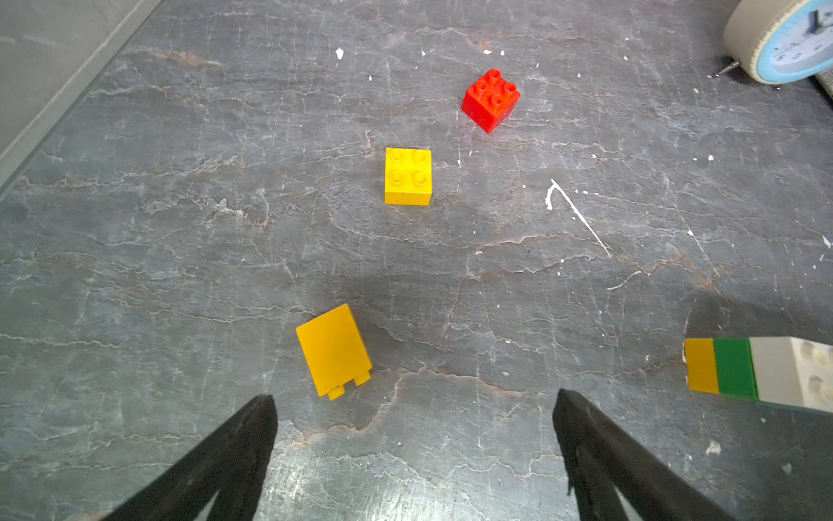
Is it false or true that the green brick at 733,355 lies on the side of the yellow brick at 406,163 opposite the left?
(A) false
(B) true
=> (B) true
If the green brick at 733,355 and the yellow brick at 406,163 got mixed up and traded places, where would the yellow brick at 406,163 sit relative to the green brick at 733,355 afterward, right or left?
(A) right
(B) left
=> (A) right
